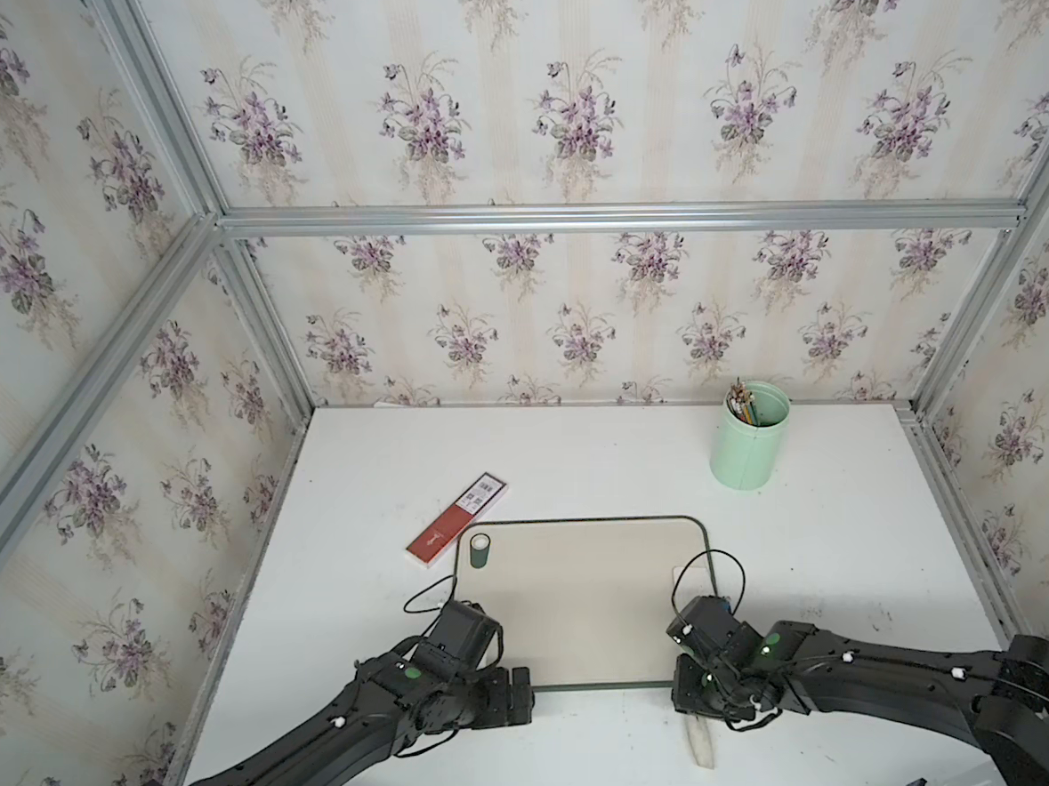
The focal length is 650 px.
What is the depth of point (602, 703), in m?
0.877
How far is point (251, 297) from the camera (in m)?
1.040
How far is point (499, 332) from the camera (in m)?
1.161
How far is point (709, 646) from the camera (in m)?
0.694
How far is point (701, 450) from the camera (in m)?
1.168
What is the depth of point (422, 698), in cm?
59.5
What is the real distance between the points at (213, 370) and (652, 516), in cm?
69.7
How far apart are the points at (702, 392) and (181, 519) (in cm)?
88.4
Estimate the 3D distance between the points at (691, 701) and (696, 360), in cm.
65.1
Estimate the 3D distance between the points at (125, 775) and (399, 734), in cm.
47.4
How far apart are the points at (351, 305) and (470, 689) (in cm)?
71.4
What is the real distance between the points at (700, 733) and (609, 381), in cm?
65.9
